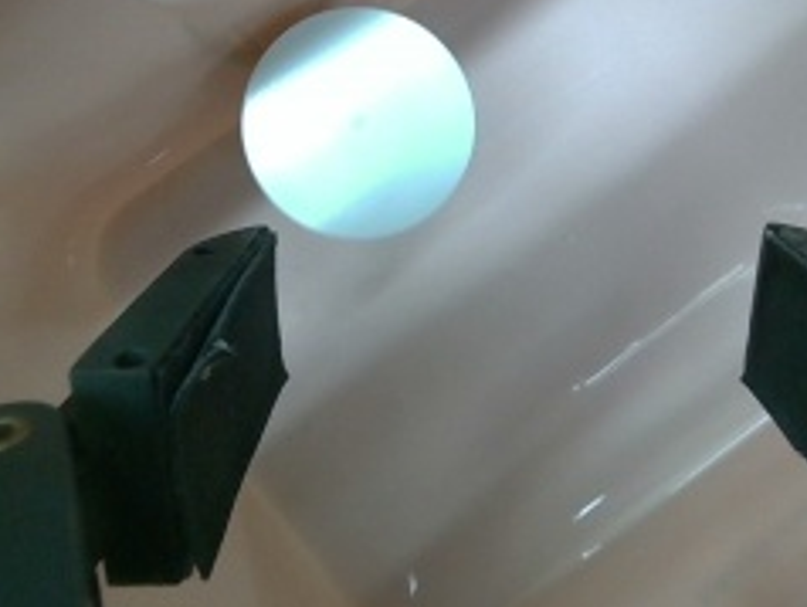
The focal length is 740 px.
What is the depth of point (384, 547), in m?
0.190
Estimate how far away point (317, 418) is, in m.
0.185
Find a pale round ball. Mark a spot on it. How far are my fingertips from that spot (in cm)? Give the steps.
Where the fingertips would meet: pixel (511, 269), depth ≈ 11.2 cm
Pale round ball: pixel (361, 150), depth ≈ 12.8 cm
Ahead = object depth - fingertip depth = 12.8 - 11.2 = 1.6 cm
Right of the fingertips ≈ -2.5 cm
Down from the fingertips ≈ -2.0 cm
Distance = √(ahead² + right² + down²) = √(1.6² + (-2.5)² + (-2.0)²) = 3.6 cm
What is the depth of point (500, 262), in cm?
18.7
